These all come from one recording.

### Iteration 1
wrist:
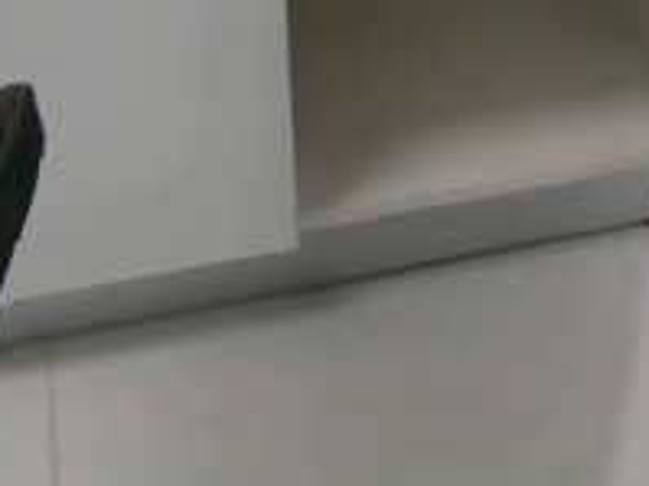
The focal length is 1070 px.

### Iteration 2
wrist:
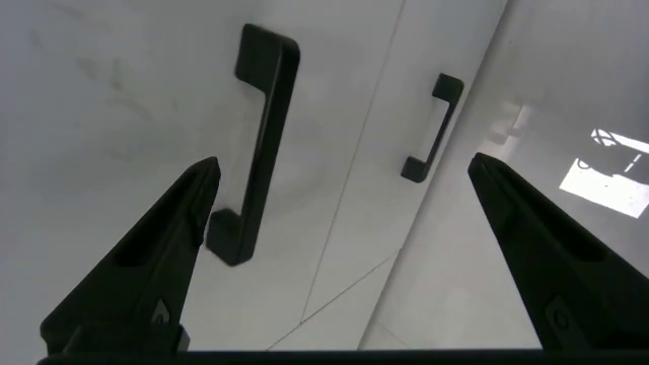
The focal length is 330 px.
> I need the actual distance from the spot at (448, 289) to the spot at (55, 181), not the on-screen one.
Approximately 53.6 centimetres.
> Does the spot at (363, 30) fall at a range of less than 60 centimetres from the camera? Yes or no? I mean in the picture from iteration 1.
No.
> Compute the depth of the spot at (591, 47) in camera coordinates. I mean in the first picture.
Roughly 95.3 centimetres.
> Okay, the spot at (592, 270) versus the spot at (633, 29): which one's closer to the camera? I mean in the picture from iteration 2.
the spot at (592, 270)
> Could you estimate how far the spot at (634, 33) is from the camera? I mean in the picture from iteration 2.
The depth is 35.4 centimetres.
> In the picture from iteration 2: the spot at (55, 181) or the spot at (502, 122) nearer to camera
The spot at (55, 181) is in front.
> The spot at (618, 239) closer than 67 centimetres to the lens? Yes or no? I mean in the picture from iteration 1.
No.
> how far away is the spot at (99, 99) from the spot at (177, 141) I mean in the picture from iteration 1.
Around 6.5 centimetres.
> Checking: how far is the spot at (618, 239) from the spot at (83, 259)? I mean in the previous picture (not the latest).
Around 46.5 centimetres, point to point.
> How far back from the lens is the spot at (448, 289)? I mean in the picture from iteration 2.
It's roughly 52.6 centimetres from the lens.
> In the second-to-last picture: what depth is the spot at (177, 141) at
73.9 centimetres or so.
